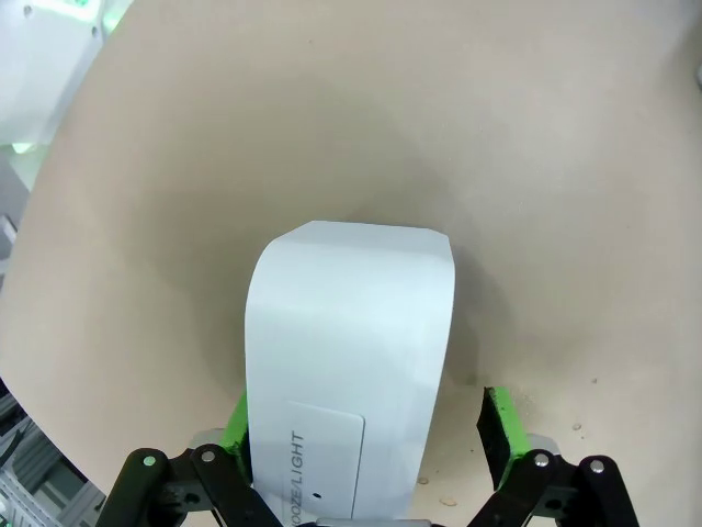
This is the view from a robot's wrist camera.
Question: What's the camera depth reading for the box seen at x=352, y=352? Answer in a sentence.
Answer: The box seen at x=352, y=352 is at a depth of 86 mm.

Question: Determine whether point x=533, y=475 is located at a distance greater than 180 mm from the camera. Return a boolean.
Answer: False

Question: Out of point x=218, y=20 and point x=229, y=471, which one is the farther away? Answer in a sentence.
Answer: Comparing point x=229, y=471 and point x=218, y=20, the more distant object is point x=218, y=20.

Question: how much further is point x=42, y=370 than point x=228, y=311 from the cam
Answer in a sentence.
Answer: The depth of point x=42, y=370 minus the depth of point x=228, y=311 comes out to 39 mm.

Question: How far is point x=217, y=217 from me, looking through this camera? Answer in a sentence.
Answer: In this image, the depth of point x=217, y=217 is roughly 157 mm.

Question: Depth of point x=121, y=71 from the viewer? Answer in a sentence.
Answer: The camera is separated from point x=121, y=71 by 146 mm.

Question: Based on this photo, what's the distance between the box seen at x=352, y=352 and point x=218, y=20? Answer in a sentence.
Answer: The direct distance between the box seen at x=352, y=352 and point x=218, y=20 works out to 142 mm.

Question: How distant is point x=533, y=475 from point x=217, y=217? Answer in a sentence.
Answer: The actual distance between point x=217, y=217 and point x=533, y=475 is close to 147 mm.

